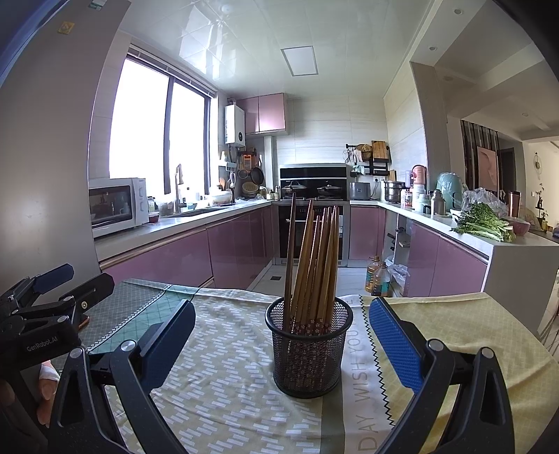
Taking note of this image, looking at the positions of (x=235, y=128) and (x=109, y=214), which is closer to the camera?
(x=109, y=214)

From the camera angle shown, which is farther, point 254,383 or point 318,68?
point 318,68

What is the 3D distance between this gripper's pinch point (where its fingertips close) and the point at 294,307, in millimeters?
112

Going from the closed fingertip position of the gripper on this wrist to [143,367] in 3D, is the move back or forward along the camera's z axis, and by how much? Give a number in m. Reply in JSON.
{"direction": "back", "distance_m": 0.073}

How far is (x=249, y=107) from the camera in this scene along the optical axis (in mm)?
2519

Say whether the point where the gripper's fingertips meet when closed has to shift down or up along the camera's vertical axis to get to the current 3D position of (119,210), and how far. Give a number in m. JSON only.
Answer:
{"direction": "up", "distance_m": 0.181}

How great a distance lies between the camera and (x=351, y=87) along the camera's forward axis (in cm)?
210.9

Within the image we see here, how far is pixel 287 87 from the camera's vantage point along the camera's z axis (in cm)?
223.5

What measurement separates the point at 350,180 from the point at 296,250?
3.873 feet

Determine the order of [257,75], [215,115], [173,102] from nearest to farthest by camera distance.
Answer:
[173,102] < [257,75] < [215,115]

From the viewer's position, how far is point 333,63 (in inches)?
62.09

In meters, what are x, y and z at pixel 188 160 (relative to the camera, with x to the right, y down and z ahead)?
(-0.980, -0.864, 2.010)

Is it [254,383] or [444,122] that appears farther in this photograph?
[444,122]

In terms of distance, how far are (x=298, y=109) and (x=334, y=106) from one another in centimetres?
51.0

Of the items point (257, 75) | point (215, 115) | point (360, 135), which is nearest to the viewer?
point (257, 75)

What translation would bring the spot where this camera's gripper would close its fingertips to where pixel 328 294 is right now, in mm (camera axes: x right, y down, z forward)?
(52, 22, 102)

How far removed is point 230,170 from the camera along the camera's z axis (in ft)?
8.086

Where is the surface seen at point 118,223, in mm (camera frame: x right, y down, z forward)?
(-736, -84, 769)

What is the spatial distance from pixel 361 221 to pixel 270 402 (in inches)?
92.23

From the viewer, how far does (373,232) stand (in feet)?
7.562

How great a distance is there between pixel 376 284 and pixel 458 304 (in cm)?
148.7

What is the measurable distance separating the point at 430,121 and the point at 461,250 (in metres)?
1.398

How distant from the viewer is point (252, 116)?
2544mm

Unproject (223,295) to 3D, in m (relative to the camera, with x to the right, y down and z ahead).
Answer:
(-0.117, 0.110, 0.421)

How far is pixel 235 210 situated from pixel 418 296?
1396 millimetres

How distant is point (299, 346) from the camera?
6.88 inches

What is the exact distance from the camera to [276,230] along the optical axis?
2548 millimetres
